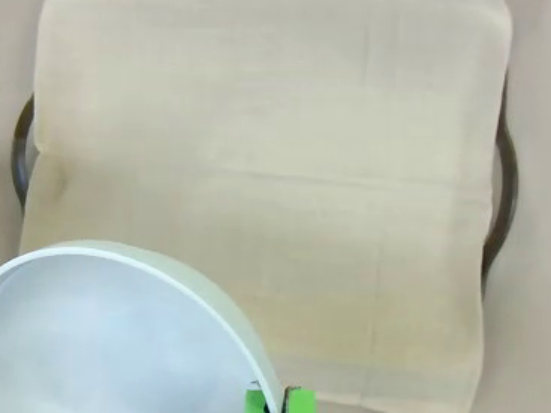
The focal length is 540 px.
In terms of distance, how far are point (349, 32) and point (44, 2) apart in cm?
29.8

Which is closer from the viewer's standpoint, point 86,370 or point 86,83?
point 86,370

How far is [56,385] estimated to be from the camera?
17.3 centimetres

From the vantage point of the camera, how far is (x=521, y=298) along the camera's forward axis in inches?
16.16

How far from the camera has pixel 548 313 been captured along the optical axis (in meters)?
0.41

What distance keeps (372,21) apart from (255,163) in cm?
15.1

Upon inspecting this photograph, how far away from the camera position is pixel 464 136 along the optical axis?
1.351 ft

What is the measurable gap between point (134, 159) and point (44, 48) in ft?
0.45

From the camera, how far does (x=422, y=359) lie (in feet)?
1.35

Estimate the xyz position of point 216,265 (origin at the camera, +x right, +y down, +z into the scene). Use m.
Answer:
(-0.049, 0.048, 0.445)

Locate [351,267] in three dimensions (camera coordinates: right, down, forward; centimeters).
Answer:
(6.0, 4.8, 42.7)

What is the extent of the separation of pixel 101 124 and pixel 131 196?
7.0cm

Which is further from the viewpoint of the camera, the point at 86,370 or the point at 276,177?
the point at 276,177

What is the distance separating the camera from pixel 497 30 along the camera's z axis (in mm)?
399

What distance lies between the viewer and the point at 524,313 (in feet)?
1.34

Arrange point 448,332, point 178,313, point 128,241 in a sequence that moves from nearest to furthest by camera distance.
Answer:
point 178,313
point 448,332
point 128,241

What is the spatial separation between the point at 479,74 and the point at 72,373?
370mm

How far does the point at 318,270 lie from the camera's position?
43.1cm

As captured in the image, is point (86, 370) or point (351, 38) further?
point (351, 38)

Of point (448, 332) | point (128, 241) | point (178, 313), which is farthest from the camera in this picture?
point (128, 241)

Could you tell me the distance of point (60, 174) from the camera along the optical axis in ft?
1.53

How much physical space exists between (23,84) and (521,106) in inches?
17.79

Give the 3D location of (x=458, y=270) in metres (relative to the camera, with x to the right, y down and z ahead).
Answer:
(0.145, 0.048, 0.409)
